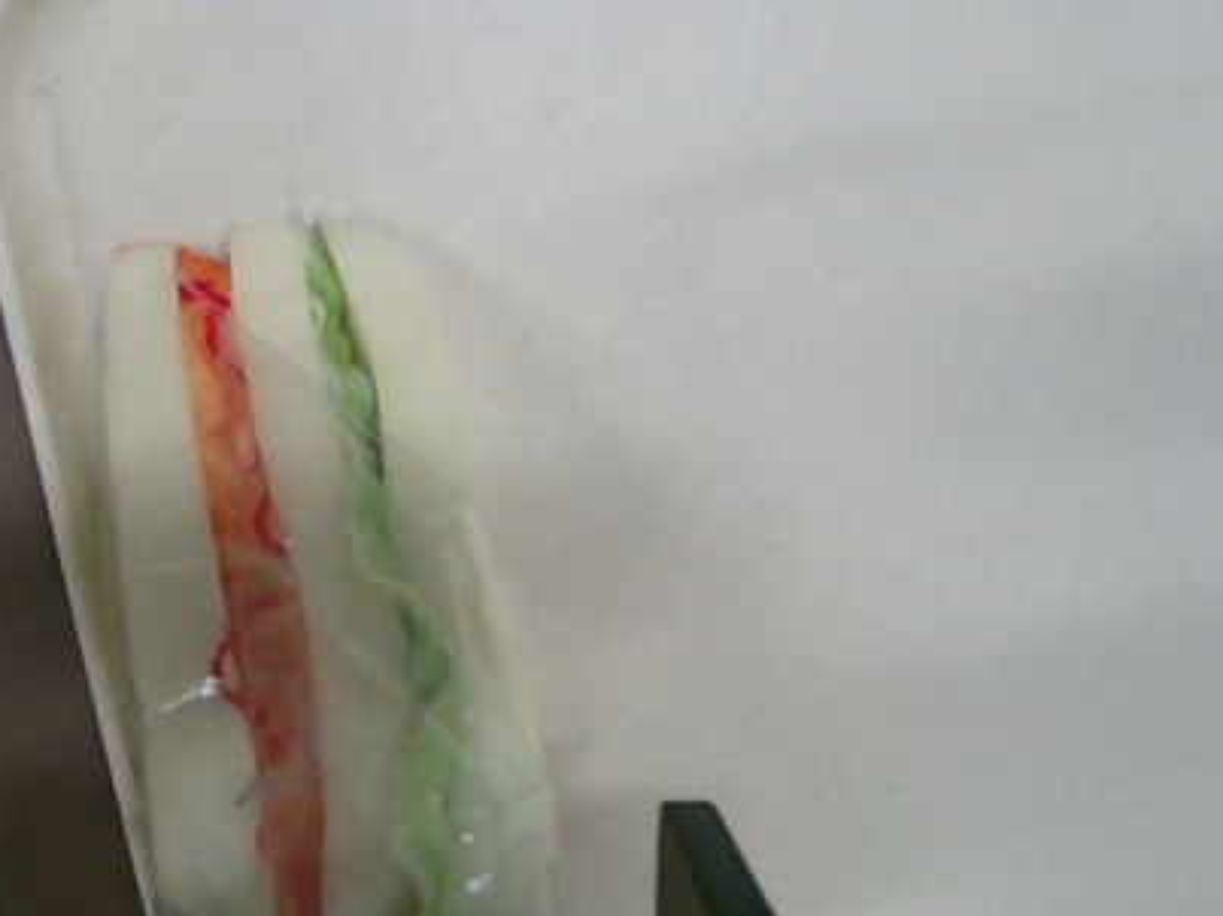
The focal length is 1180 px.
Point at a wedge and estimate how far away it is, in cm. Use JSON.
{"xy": [332, 687], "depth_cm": 14.6}
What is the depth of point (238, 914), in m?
0.128
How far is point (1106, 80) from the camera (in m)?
0.202
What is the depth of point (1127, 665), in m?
0.216
